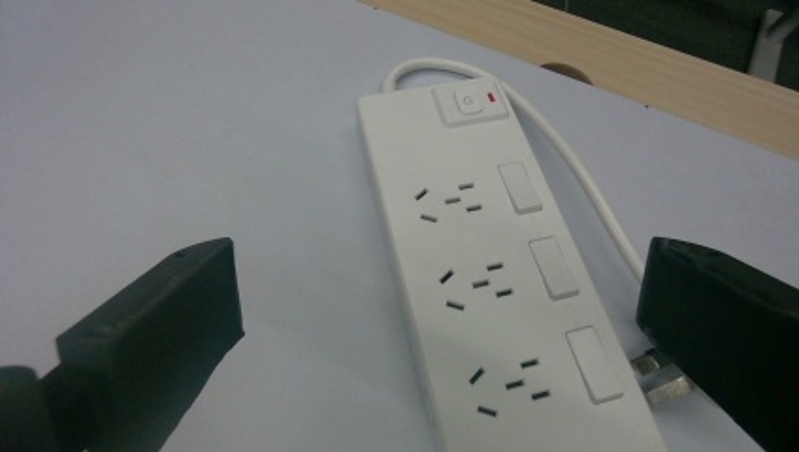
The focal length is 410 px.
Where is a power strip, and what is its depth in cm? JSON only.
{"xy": [490, 274], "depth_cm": 18.4}
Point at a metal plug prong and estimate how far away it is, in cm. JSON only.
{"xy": [668, 390], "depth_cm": 18.2}
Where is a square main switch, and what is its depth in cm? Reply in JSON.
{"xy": [466, 106], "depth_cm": 22.3}
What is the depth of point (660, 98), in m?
0.29
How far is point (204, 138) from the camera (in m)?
0.24
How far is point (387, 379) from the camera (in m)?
0.19
